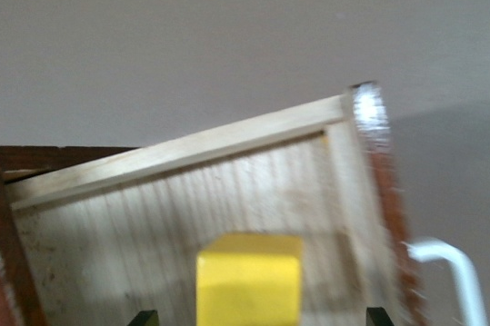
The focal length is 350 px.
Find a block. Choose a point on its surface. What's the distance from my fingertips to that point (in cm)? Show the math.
Where the fingertips would meet: at (263, 315), depth ≈ 16.4 cm
Block: at (247, 293), depth ≈ 15.3 cm
Forward = object depth - fingertip depth = 15.3 - 16.4 = -1.1 cm
Right of the fingertips ≈ -0.6 cm
Down from the fingertips ≈ -1.3 cm
Straight-line distance = √(forward² + right² + down²) = √((-1.1)² + (-0.6)² + (-1.3)²) = 1.8 cm
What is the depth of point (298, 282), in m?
0.152
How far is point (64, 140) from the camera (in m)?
0.360
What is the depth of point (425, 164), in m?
0.307
